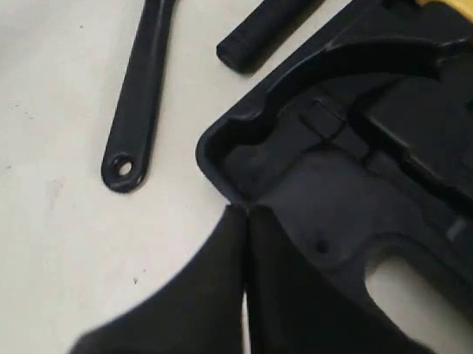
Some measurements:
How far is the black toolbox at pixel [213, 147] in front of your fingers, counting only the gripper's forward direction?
approx. 9.2 centimeters

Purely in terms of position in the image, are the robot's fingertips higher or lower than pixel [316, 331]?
higher

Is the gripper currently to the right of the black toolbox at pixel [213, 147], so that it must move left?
yes

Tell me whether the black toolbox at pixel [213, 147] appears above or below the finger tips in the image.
above

